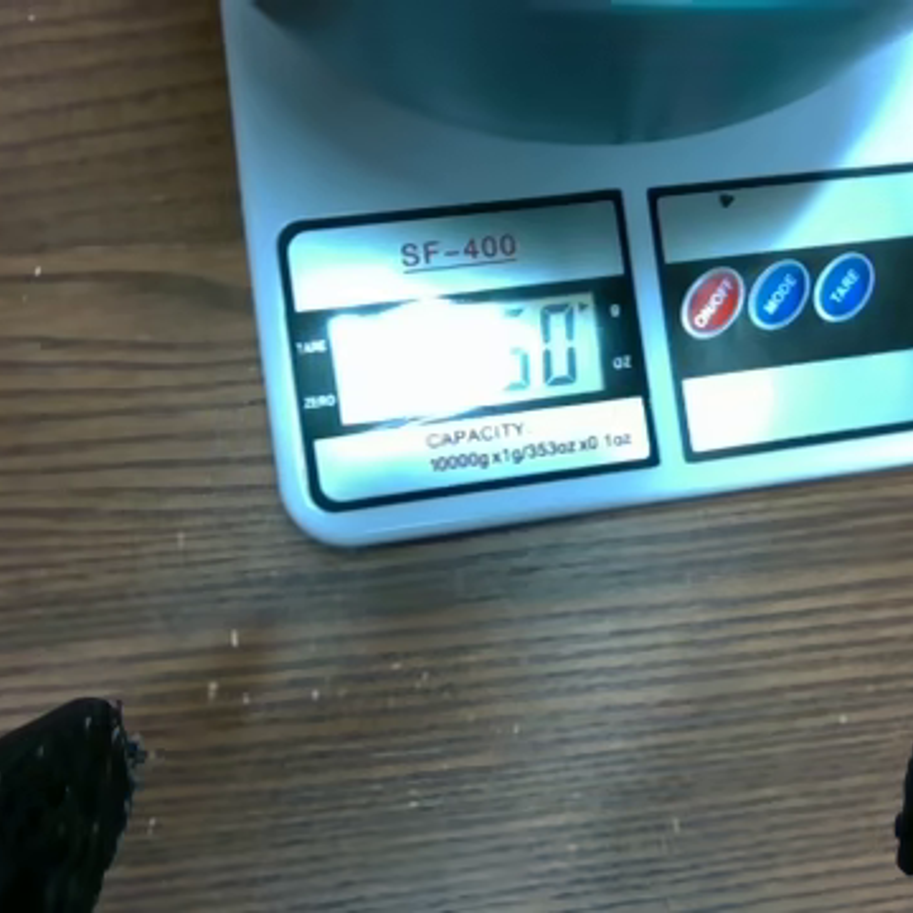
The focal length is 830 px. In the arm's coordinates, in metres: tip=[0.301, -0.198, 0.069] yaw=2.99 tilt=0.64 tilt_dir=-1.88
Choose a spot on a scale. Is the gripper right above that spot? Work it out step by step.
Scale: pixel (830, 396)
Spot straight below the gripper: (484, 687)
Error right in the image ≈ 0.069 m
Error up in the image ≈ 0.059 m
Image right, in the arm's axes = (cos(yaw), sin(yaw)) = (cos(2.99), sin(2.99)) = (-0.989, 0.151)
Image up, in the arm's axes = (-sin(yaw), cos(yaw)) = (-0.151, -0.989)
Move = error right × image right + error up × image up = 0.069 × (-0.989, 0.151) + 0.059 × (-0.151, -0.989) = (-0.077, -0.048) m
Goal = tip + move = (0.301, -0.198) + (-0.077, -0.048) = (0.224, -0.246) m
Distance to move = √((-0.077)² + (-0.048)²) = 0.091 m
Lined up (within 0.02 m)? 0.091 ≥ 0.02, so no
